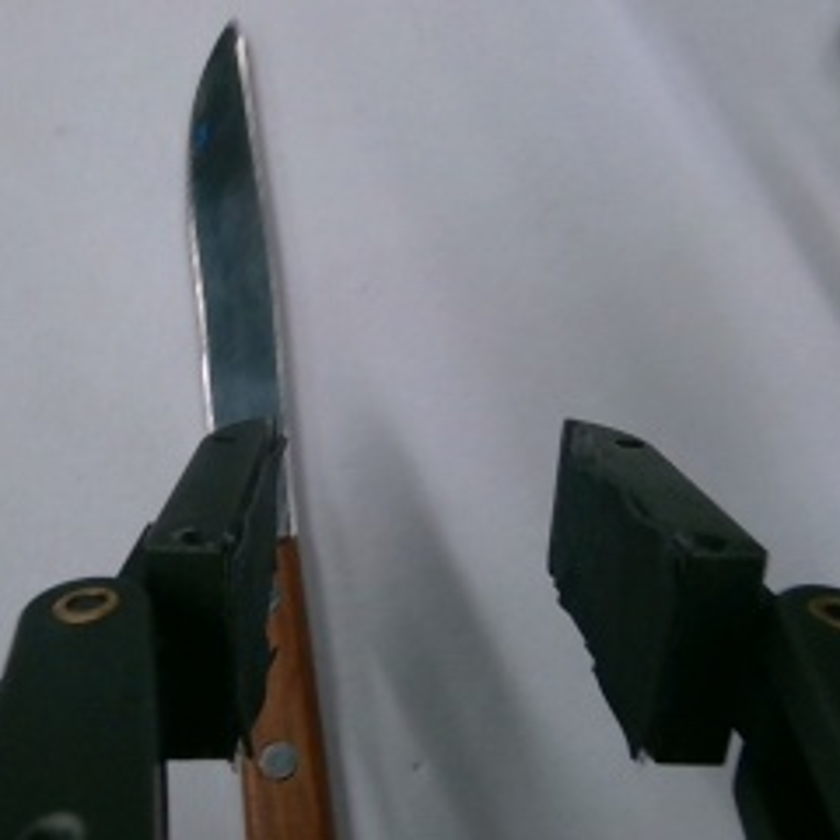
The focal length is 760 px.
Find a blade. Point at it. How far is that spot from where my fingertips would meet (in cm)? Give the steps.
Where the fingertips would meet: pixel (401, 479), depth ≈ 11.2 cm
Blade: pixel (225, 208), depth ≈ 14.9 cm
Forward = object depth - fingertip depth = 14.9 - 11.2 = 3.7 cm
Right of the fingertips ≈ -3.2 cm
Down from the fingertips ≈ -5.1 cm
Straight-line distance = √(forward² + right² + down²) = √(3.7² + (-3.2)² + (-5.1)²) = 7.1 cm
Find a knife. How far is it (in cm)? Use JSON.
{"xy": [288, 799], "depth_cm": 12.0}
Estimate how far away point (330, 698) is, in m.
0.131
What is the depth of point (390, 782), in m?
0.128
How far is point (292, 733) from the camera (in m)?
0.126
